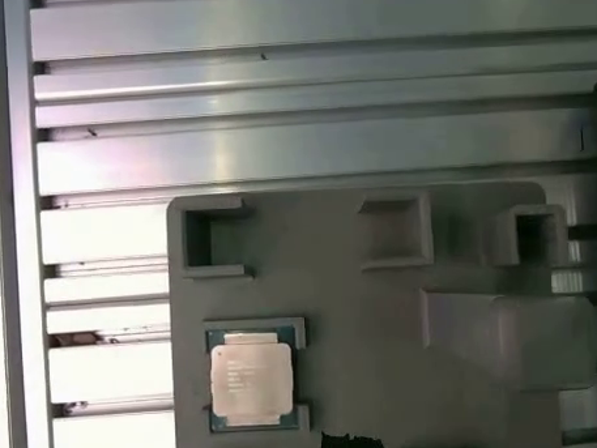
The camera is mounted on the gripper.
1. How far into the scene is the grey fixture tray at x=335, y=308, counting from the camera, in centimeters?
Around 28.8 centimeters
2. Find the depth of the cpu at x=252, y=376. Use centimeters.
Around 27.0 centimeters
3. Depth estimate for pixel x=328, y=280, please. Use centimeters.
Around 29.0 centimeters
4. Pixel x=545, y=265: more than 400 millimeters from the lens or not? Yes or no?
No
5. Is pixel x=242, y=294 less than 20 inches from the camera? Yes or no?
Yes
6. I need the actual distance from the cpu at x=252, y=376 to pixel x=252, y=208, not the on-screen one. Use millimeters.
Around 93 millimeters
